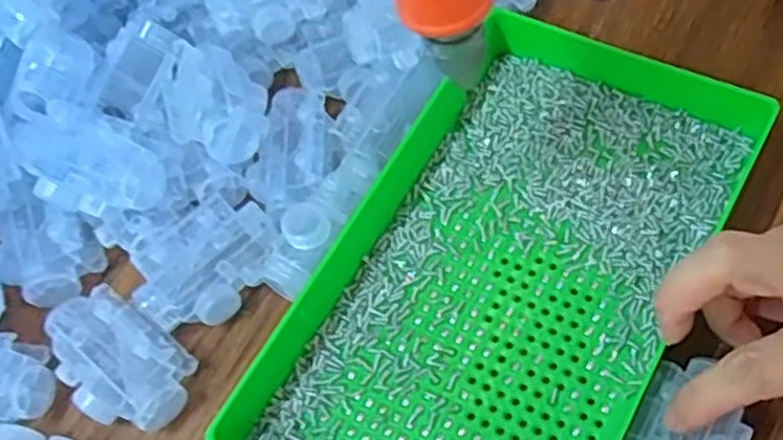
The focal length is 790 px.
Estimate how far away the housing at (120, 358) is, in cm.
35.2
